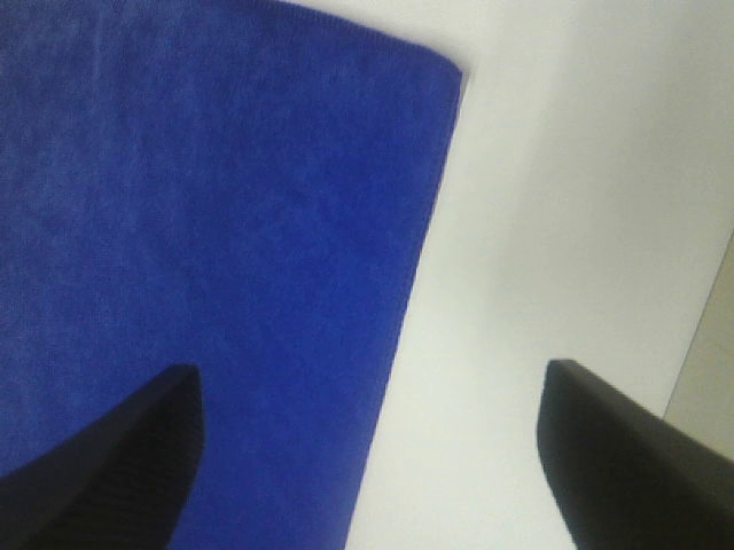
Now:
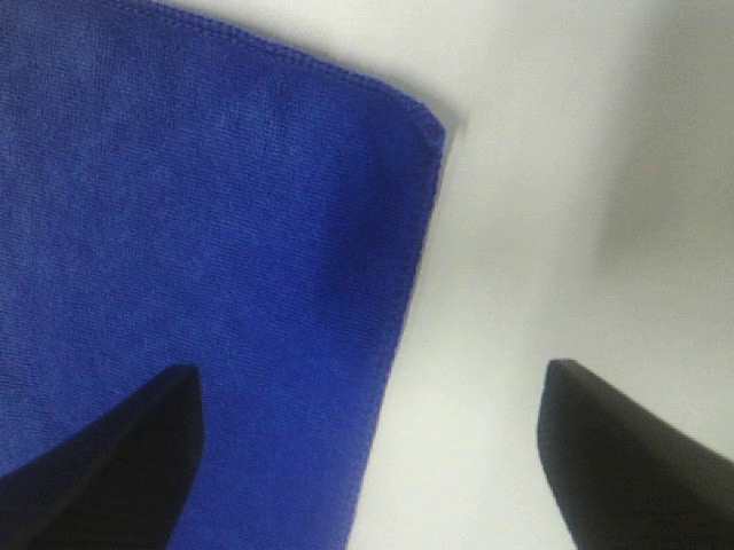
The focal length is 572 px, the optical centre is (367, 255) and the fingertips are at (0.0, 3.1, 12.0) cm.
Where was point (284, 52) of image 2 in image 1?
[367, 31]
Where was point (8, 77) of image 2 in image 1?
[194, 50]
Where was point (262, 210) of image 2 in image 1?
[345, 134]
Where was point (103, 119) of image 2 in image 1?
[251, 77]
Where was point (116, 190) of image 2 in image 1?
[255, 124]
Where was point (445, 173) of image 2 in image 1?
[461, 107]
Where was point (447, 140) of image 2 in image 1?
[464, 81]
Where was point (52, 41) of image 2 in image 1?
[223, 29]
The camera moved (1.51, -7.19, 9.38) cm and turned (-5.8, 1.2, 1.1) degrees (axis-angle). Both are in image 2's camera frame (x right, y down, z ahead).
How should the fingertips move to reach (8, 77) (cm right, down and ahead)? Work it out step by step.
Same point in image 1: (194, 50)
Lens distortion: small
With the camera's turn undone = (194, 50) rotated by (5.8, -1.2, -1.1) degrees = (168, -16)
Shift in x = 168 - 8 = 160 px
Pixels from centre = 168 - 367 = -199 px
Depth = (focal length * move right - pixels from centre * move ahead) / shift = (572 * 1.51 - (-199) * 9.38) / 160 = (863.72 - (-1866.62)) / 160 = 2730.34 / 160 = 17.1 cm
Right of the camera = (x - centre x) * depth / focal length = (8 - 367) * 17.1 / 572 = -10.7 cm
Down from the camera = (y - centre y) * depth / focal length = (77 - 255) * 17.1 / 572 = -5.3 cm
Offset = (right, down, depth) - fingertips = (-10.7, -5.3, 17.1) - (0.0, 3.1, 12.0) = (-10.7, -8.4, 5.1) cm
If I closed now, would that point be between the fingertips? no
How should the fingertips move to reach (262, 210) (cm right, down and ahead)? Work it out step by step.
Same point in image 1: (345, 134)
Lens distortion: small
With the camera's turn undone = (345, 134) rotated by (5.8, -1.2, -1.1) degrees = (329, 72)
Shift in y = 72 - 210 = -138 px
Pixels from centre = 72 - 255 = -183 px
Depth = (focal length * move down - pixels from centre * move ahead) / shift = (572 * (-7.19) - (-183) * 9.38) / (-138) = (-4112.68 - (-1716.54)) / (-138) = -2396.14 / (-138) = 17.4 cm
Right of the camera = (x - centre x) * depth / focal length = (262 - 367) * 17.4 / 572 = -3.2 cm
Down from the camera = (y - centre y) * depth / focal length = (210 - 255) * 17.4 / 572 = -1.4 cm
Offset = (right, down, depth) - fingertips = (-3.2, -1.4, 17.4) - (0.0, 3.1, 12.0) = (-3.2, -4.5, 5.4) cm
If I closed now, would that point be between the fingertips? no
